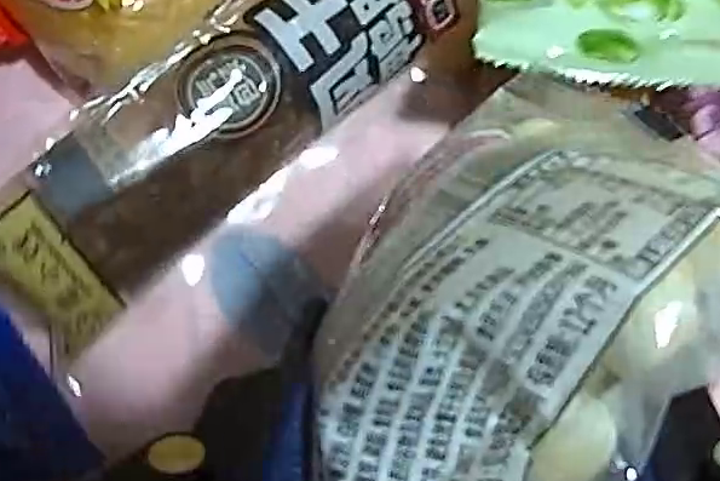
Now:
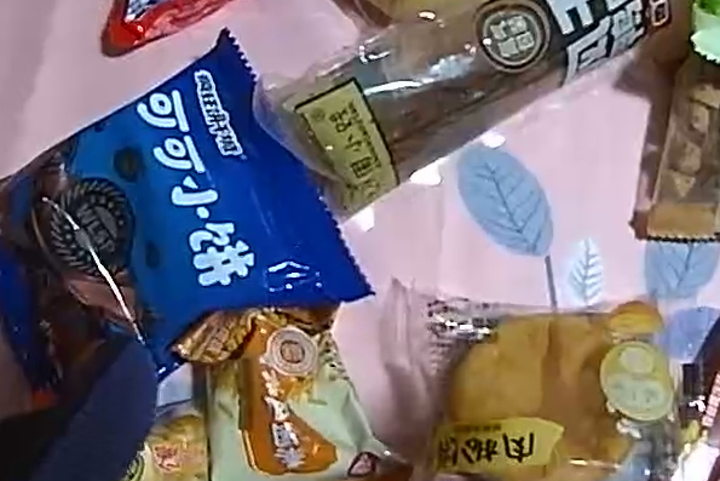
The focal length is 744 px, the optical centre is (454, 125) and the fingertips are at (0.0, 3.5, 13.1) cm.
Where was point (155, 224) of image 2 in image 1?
out of view
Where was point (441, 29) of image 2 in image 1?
[137, 101]
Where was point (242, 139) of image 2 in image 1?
out of view
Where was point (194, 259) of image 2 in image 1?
out of view
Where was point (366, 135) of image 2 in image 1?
[60, 259]
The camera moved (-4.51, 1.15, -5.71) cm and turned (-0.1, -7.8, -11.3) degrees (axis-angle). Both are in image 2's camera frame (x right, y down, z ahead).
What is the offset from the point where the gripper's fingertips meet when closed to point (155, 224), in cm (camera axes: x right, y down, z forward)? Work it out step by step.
In image 1: out of view, so can't triangulate
Estimated depth ≈ 18.9 cm
Right of the camera ≈ -8.1 cm
Down from the camera ≈ 2.7 cm
Offset = (right, down, depth) − fingertips = (-8.1, 2.7, 18.9) − (0.0, 3.5, 13.1) = (-8.1, -0.8, 5.8) cm
Would closing now pinch that exact spot? no
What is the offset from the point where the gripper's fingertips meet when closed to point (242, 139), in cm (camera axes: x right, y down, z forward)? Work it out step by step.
In image 1: out of view, so can't triangulate
Estimated depth ≈ 21.6 cm
Right of the camera = (x − centre x) × depth ÷ focal length = (242 − 454) × 21.6 ÷ 744 = -6.2 cm
Down from the camera = (y − centre y) × depth ÷ focal length = (139 − 125) × 21.6 ÷ 744 = 0.4 cm
Offset = (right, down, depth) − fingertips = (-6.2, 0.4, 21.6) − (0.0, 3.5, 13.1) = (-6.2, -3.1, 8.5) cm
Would closing now pinch that exact spot? no
